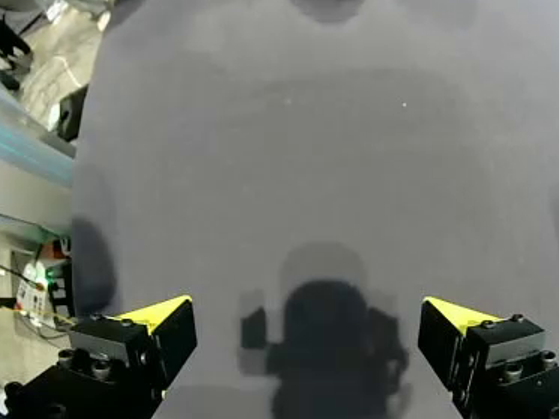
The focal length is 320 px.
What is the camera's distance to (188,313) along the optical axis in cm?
10.6

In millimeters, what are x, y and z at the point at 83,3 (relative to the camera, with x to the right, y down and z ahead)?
(-1098, -1068, 1181)

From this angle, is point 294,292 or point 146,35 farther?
point 146,35

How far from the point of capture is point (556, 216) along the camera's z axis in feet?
0.729

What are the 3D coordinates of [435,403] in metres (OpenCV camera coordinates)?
(0.130, 0.173, 0.213)

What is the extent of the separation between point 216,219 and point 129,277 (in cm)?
10.7

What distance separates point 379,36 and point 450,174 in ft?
0.542

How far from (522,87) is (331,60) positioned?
0.218 m

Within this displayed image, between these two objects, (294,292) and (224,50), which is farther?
(224,50)

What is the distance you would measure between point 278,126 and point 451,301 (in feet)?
0.720

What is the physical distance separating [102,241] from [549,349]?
0.460 metres

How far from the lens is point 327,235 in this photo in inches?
10.09

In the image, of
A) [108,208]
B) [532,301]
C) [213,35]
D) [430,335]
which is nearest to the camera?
[430,335]

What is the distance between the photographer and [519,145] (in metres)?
0.242

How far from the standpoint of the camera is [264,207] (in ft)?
0.883

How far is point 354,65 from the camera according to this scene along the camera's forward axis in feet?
0.930

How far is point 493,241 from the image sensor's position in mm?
231

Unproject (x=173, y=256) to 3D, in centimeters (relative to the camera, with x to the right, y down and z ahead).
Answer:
(-9.7, 4.3, 27.3)

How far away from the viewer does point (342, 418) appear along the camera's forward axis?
0.224m

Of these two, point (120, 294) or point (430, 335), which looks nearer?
point (430, 335)

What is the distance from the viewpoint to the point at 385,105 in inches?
10.65

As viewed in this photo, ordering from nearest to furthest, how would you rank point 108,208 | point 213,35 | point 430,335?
point 430,335
point 108,208
point 213,35

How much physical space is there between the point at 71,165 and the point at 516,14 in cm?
88.7
